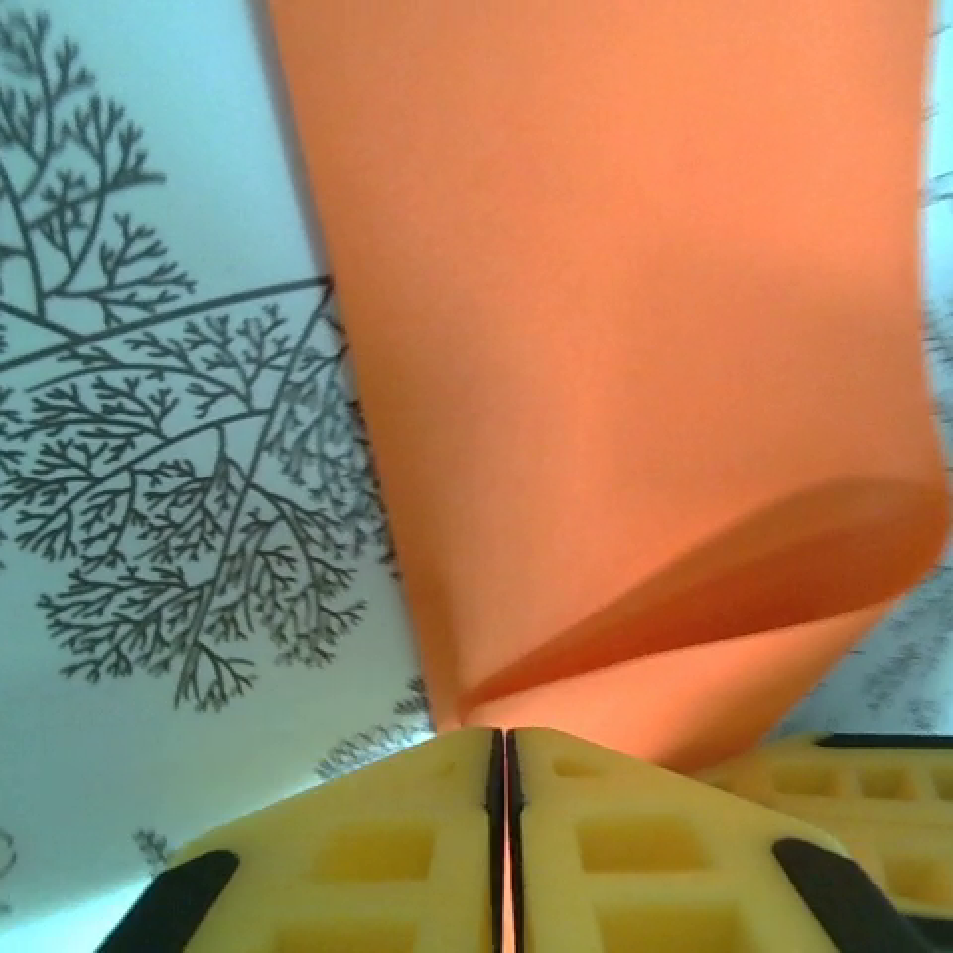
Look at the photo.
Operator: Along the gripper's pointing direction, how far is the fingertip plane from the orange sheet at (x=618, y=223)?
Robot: 2.7 cm from the fingertips.
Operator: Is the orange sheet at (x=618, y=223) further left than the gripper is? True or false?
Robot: false
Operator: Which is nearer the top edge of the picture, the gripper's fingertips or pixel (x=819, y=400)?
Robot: Pixel (x=819, y=400) is closer to the top edge than the gripper's fingertips.
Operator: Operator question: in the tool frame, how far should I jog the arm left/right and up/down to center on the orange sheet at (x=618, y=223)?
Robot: Move 1.3 cm to the right and 5.9 cm up.
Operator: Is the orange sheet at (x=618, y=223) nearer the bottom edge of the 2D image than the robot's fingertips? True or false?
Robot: False.
